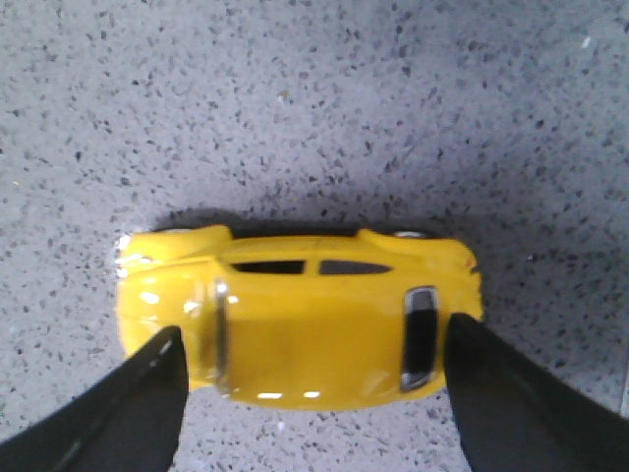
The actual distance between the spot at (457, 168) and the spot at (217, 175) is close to 7.3cm.
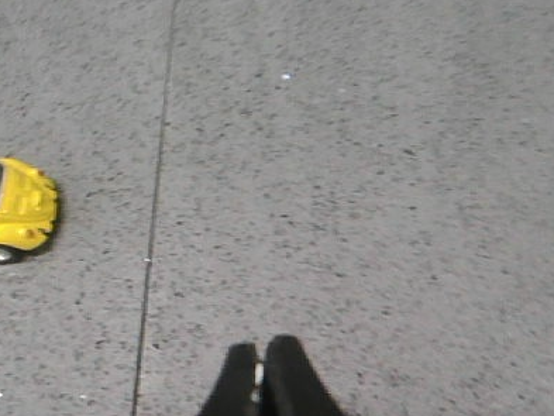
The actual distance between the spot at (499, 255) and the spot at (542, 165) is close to 5.8cm.
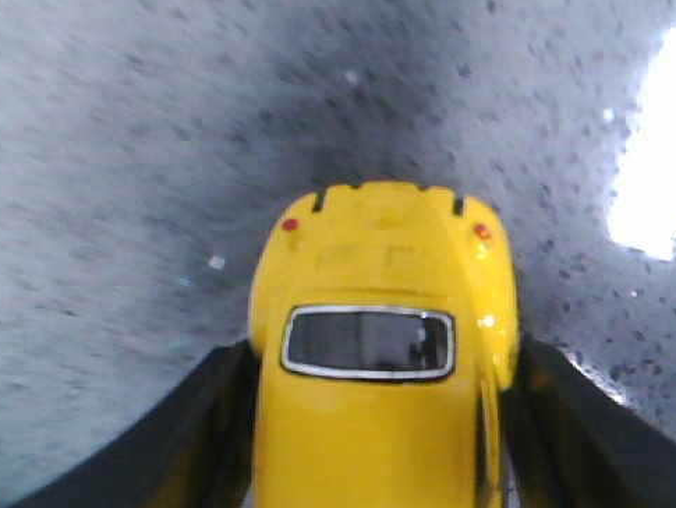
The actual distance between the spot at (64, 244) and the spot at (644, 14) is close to 14.2cm.
